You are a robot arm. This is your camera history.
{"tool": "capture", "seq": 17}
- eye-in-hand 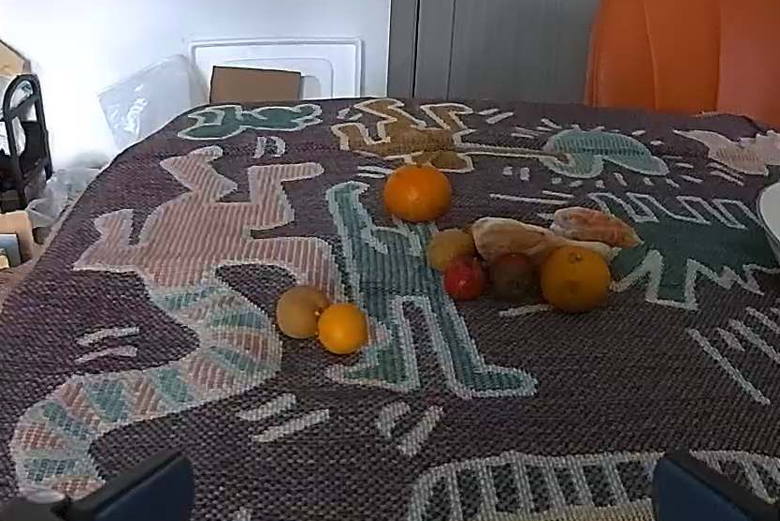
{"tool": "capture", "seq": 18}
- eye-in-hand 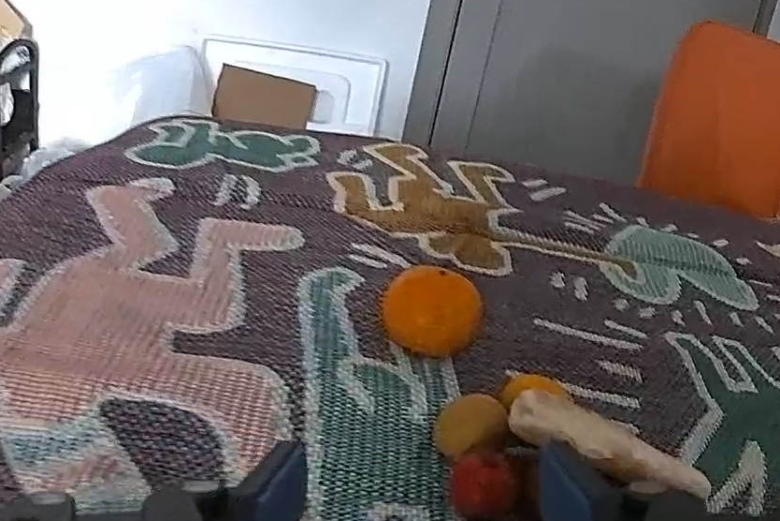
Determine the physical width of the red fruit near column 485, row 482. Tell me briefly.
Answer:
About 2.3 centimetres, judging by the image.
